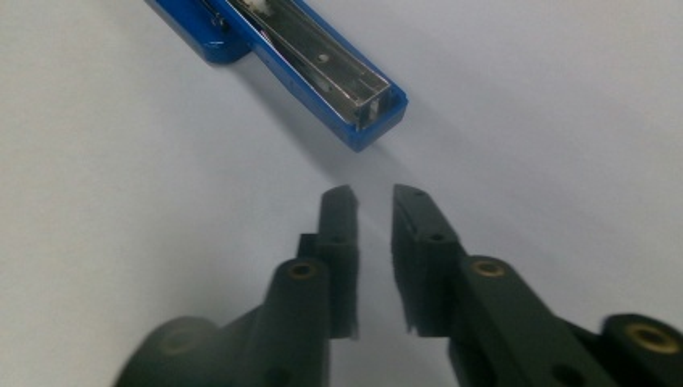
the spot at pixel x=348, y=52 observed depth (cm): 10.8
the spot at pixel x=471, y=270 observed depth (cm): 6.9
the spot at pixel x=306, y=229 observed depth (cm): 13.4
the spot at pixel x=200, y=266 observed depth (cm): 12.9
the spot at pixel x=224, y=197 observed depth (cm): 13.8
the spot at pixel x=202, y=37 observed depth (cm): 15.3
